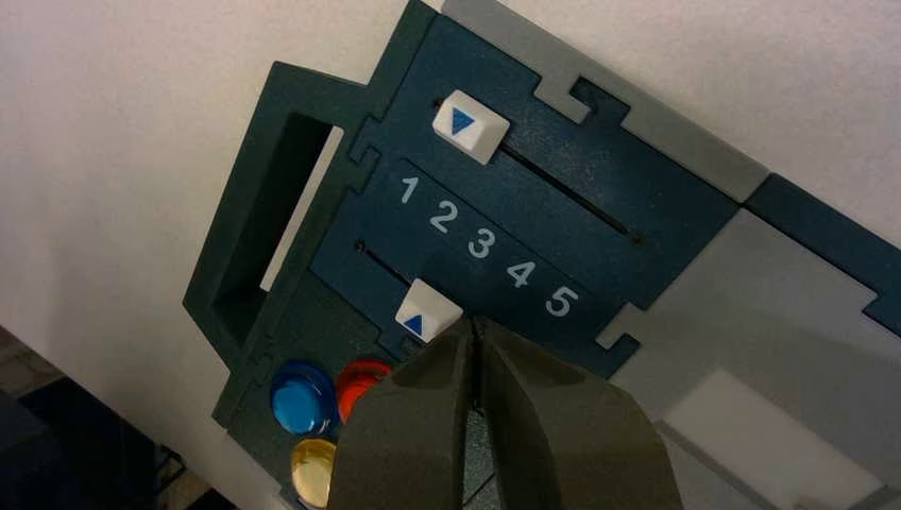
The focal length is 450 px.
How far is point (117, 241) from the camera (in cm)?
34.2
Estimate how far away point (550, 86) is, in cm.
12.7
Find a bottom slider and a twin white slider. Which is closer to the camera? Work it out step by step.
Bottom slider: at (428, 310), depth: about 14.6 cm
Twin white slider: at (471, 126), depth: about 12.2 cm
Depths: 12.2 < 14.6
Answer: twin white slider
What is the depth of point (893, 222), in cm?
17.2
